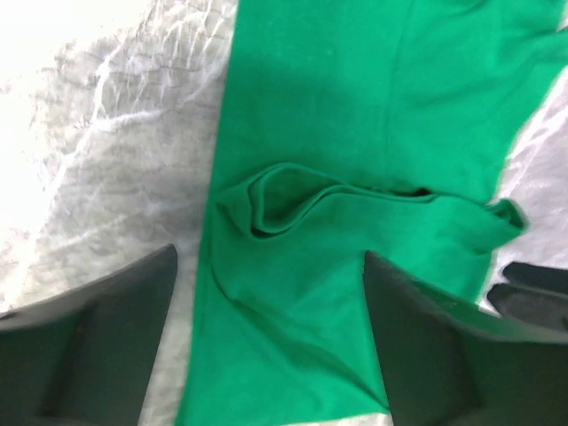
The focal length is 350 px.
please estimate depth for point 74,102 Roughly 14.2 centimeters.
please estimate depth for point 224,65 Roughly 16.1 centimeters.
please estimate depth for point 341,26 Roughly 17.0 centimeters.
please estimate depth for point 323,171 Roughly 18.7 centimeters.
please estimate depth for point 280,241 Roughly 19.3 centimeters.
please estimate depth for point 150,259 Roughly 12.6 centimeters.
